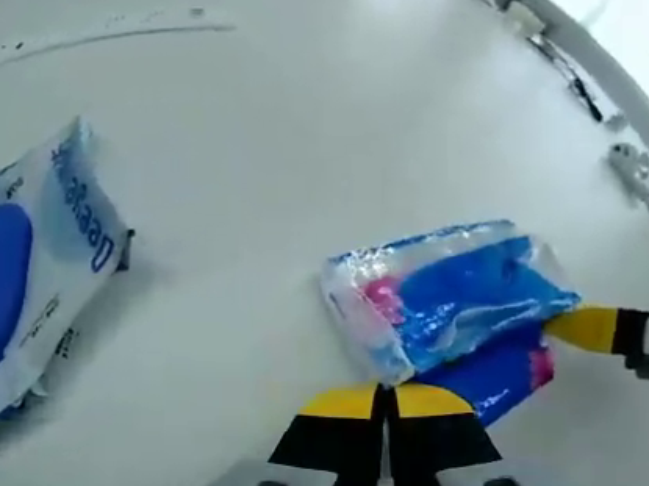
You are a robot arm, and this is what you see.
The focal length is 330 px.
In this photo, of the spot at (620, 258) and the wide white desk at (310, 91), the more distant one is the spot at (620, 258).
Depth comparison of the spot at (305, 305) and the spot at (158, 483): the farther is the spot at (305, 305).
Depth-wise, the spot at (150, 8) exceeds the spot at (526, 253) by 0.069 m.
